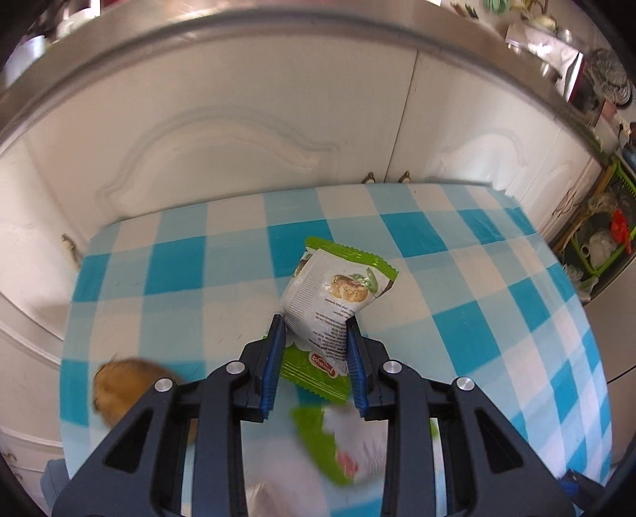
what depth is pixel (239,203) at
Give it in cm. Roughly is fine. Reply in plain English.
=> From where the picture was taken, pixel (239,203) is about 23 cm away.
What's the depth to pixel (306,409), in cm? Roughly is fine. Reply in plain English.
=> Along the camera's viewing axis, pixel (306,409) is 13 cm out.
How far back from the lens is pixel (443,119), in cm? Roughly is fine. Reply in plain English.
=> In this image, the depth of pixel (443,119) is roughly 22 cm.
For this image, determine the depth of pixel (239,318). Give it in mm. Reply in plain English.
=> Along the camera's viewing axis, pixel (239,318) is 162 mm out.
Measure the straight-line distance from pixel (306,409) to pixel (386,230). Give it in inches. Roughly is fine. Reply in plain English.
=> Measured in 3D, the distance from pixel (306,409) to pixel (386,230) is 7 in.
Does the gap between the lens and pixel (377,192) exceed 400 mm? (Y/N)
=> N
